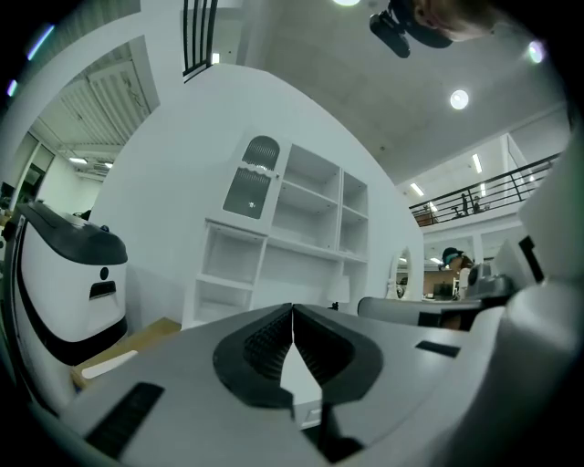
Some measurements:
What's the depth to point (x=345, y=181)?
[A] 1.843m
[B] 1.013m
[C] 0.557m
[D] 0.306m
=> B
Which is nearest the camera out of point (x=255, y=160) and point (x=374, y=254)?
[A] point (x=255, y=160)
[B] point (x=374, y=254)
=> A
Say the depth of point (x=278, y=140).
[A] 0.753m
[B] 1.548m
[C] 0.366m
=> A
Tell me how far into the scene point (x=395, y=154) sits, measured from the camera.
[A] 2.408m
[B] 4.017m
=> B
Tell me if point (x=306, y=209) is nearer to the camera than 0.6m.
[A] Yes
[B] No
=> B
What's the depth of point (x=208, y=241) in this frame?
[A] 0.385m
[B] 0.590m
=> B
